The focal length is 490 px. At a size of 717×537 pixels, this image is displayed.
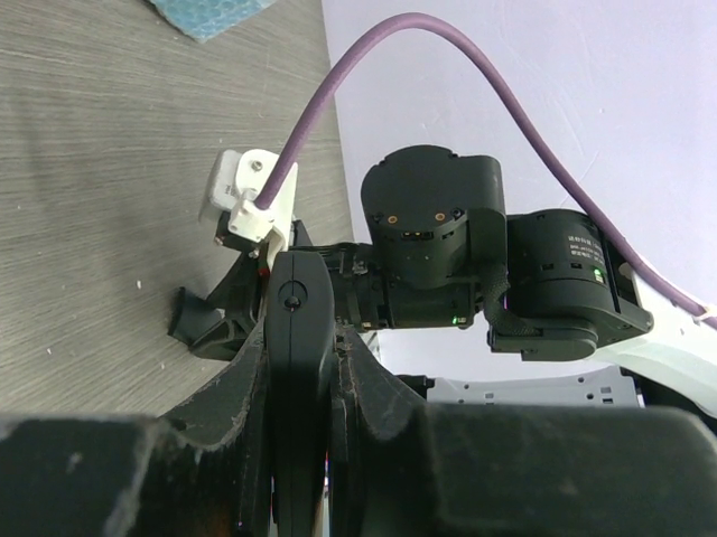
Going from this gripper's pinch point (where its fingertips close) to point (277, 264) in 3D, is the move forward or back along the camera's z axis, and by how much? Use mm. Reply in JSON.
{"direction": "back", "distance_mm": 43}

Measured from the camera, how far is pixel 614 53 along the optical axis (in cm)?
70.0

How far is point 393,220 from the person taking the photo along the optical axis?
0.230m

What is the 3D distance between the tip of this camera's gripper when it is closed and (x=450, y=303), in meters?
0.158

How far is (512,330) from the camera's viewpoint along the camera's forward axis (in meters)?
0.274

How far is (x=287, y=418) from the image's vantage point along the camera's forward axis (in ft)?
0.307

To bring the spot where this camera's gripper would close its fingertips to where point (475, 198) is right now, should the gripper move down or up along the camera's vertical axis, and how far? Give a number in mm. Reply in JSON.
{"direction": "up", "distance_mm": 51}

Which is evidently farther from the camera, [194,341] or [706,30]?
[706,30]

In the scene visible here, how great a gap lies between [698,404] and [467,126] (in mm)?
514

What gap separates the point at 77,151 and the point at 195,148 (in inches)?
4.93

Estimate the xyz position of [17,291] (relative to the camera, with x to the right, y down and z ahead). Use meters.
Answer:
(-0.175, 0.012, 0.233)

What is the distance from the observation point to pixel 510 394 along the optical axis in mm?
504

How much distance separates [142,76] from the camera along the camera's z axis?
337 mm

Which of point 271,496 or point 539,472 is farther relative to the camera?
point 271,496

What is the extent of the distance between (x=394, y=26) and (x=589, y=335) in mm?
189

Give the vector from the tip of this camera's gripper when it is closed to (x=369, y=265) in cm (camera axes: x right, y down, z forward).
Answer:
(2.2, -2.0, 15.2)

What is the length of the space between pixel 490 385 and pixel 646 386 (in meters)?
0.150

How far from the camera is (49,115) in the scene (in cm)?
25.9

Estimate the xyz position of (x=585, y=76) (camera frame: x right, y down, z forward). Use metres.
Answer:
(0.322, -0.274, 0.716)

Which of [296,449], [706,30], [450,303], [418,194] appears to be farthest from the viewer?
[706,30]

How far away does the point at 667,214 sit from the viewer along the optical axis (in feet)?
2.408

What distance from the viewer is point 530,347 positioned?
27.8cm

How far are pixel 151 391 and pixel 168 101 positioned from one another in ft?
0.719

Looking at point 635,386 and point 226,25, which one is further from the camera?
point 635,386

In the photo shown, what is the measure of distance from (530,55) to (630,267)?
0.533 meters

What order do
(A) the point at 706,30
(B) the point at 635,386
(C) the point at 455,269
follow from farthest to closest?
(A) the point at 706,30, (B) the point at 635,386, (C) the point at 455,269

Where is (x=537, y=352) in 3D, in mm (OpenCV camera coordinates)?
(100, 48, 282)
